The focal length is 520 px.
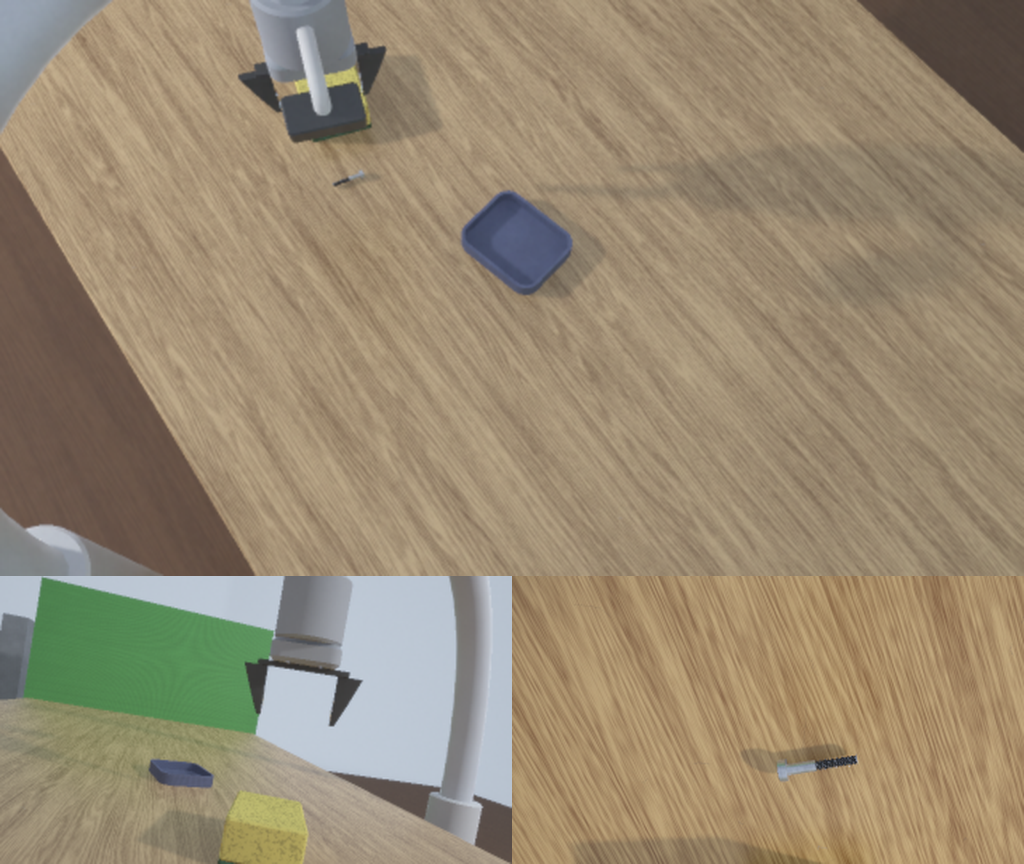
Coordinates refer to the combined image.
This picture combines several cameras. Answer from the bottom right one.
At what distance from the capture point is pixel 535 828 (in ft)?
0.80

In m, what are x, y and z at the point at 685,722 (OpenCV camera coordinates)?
(-0.034, 0.002, 0.223)

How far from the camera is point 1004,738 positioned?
0.21m

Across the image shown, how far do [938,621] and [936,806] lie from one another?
0.259 feet

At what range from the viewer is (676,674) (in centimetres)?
21.9

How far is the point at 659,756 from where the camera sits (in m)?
0.23

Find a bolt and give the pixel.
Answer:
(811,766)

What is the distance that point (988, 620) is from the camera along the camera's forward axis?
199mm

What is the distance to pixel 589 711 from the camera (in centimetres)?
22.6

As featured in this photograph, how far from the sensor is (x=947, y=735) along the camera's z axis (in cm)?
21.1

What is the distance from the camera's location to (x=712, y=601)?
21.0 centimetres

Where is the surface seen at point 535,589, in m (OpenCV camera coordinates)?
(-0.088, -0.049, 0.217)
